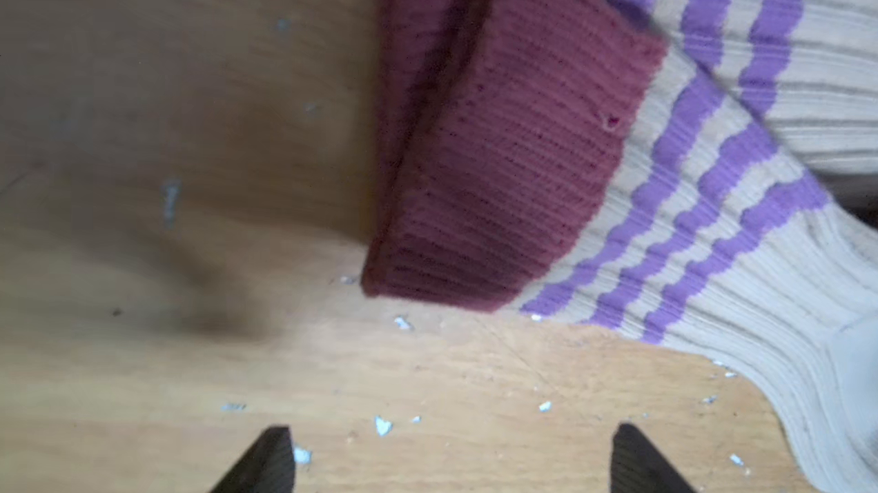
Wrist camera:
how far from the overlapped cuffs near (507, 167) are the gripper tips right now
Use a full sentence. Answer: The gap between the jaw tips and the overlapped cuffs near (507, 167) is about 5.6 cm.
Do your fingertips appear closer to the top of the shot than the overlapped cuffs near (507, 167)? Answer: No.
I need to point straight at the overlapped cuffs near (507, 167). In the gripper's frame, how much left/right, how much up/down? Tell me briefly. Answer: Move 1.6 cm right and 4.5 cm up.
